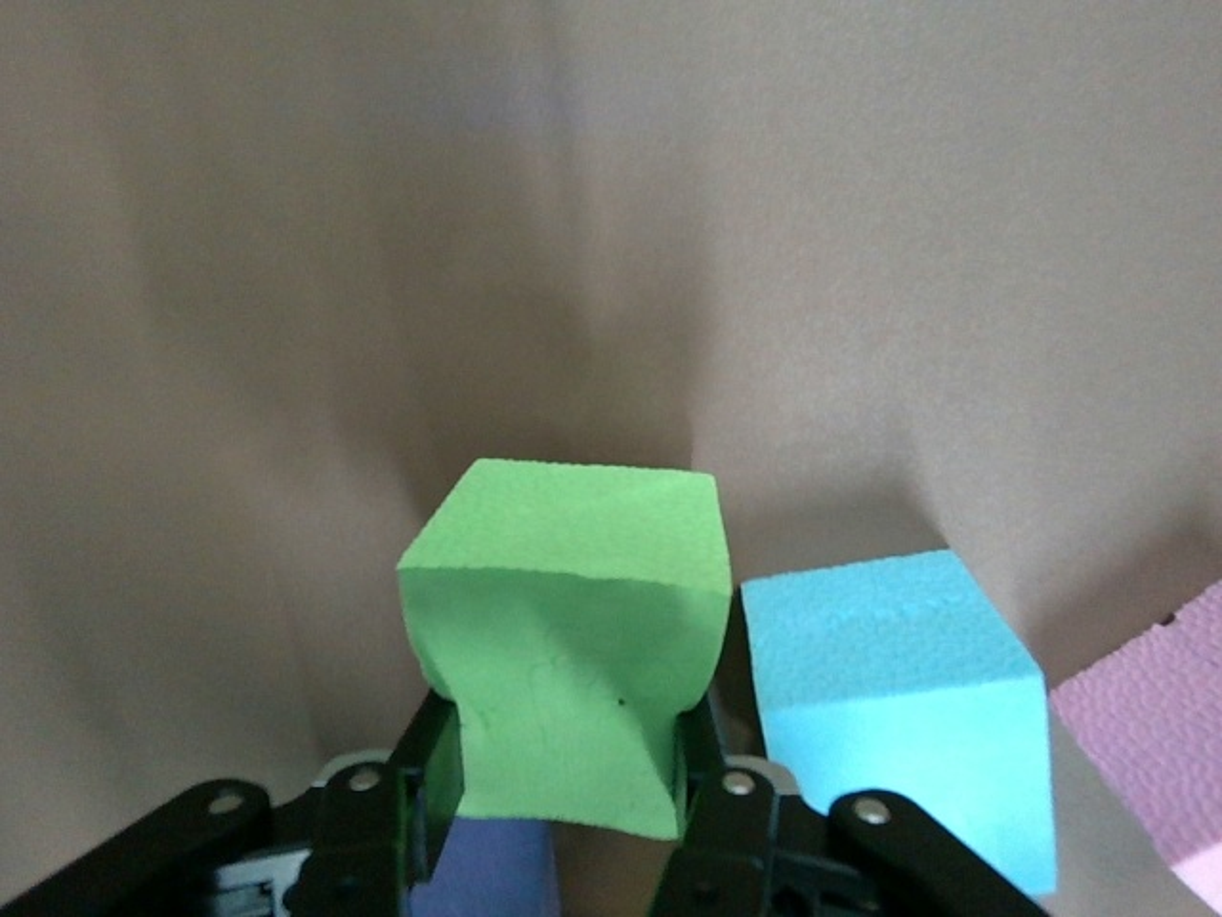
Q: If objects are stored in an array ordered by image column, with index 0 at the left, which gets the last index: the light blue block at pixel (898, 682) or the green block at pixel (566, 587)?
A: the light blue block
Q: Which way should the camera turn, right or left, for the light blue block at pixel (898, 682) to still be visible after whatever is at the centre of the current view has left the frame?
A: right
